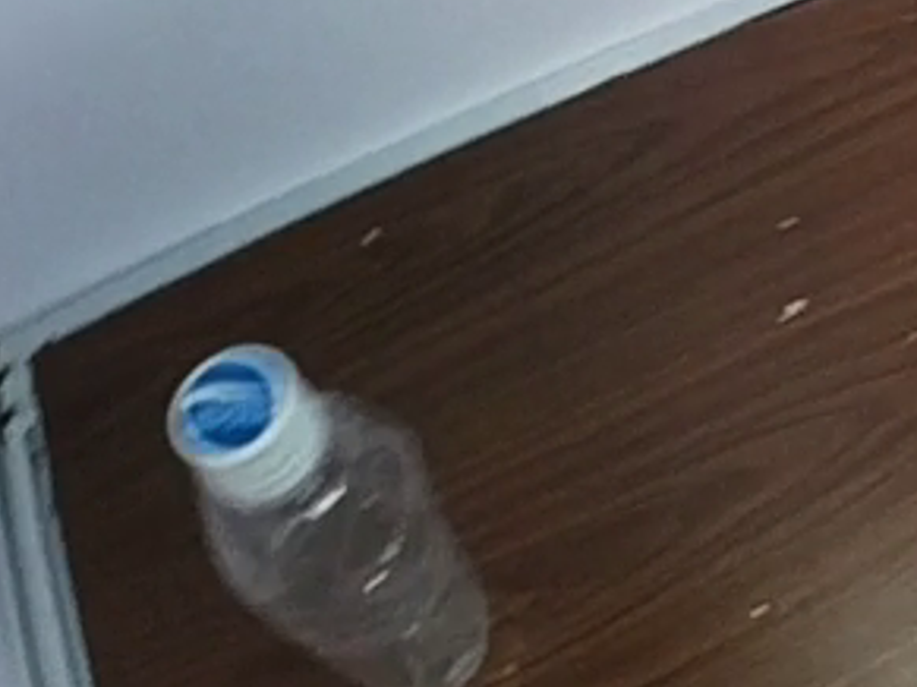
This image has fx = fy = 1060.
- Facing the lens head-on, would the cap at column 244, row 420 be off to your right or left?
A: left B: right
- B
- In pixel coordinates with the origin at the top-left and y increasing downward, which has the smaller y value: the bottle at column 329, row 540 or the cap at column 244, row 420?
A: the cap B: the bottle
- A
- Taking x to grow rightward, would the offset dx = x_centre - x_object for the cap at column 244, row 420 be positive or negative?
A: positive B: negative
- A
